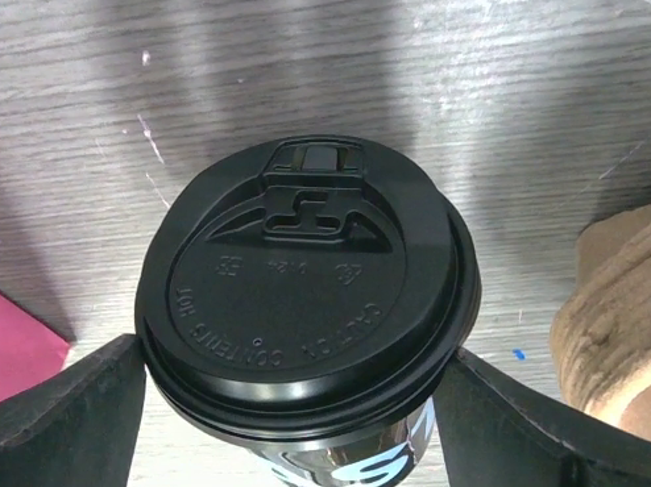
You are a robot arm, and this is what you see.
The black cup @ x=309, y=294 — how wide is it in reality?
7.7 cm
How far away from the viewer does the black cup @ x=309, y=294 sit?
12.8 cm
